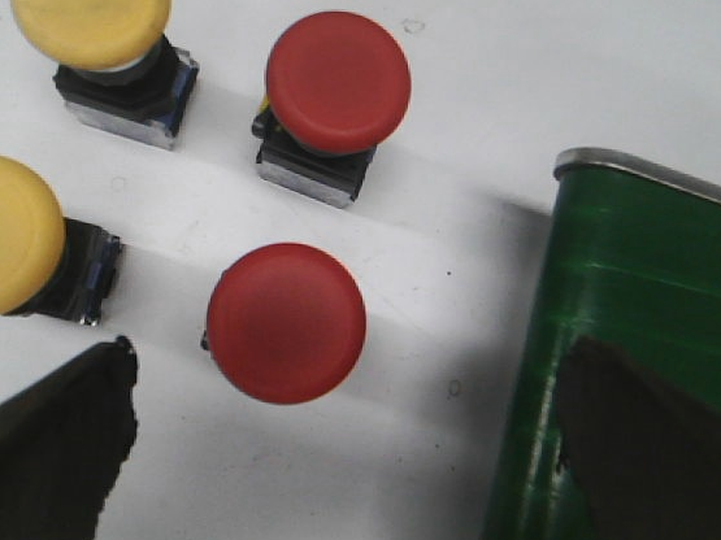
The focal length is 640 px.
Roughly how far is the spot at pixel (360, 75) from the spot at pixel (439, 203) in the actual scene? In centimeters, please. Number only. 8.8
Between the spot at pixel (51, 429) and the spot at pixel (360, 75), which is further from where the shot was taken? spot at pixel (360, 75)
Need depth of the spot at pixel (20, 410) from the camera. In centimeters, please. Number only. 7.9
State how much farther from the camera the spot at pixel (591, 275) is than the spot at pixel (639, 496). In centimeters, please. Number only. 8.7
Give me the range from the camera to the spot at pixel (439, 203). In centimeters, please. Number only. 24.3
